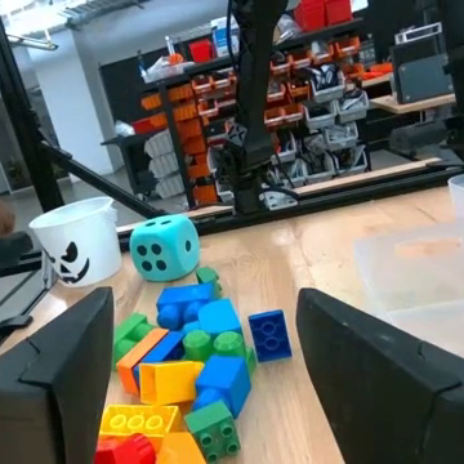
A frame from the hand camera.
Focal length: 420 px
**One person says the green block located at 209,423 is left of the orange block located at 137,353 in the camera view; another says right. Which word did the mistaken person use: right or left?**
Left.

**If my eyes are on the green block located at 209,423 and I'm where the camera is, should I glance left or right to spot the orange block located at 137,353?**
Left.

